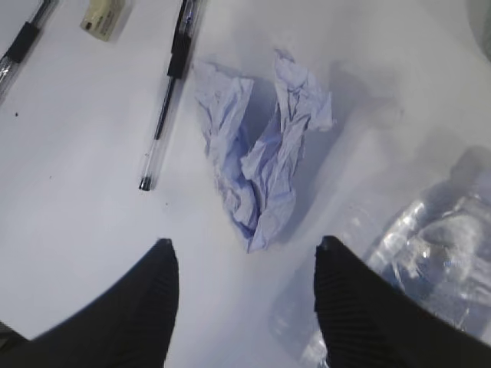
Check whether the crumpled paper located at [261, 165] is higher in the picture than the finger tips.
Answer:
Yes.
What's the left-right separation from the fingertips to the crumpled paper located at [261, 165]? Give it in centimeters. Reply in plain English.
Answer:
The lateral move that lines the hand up with the crumpled paper located at [261, 165] is 1.3 centimeters to the right.
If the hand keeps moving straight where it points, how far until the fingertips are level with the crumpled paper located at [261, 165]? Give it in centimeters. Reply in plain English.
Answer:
Along the gripper's pointing direction, the crumpled paper located at [261, 165] lies ahead of the fingertips by 10.5 centimeters.
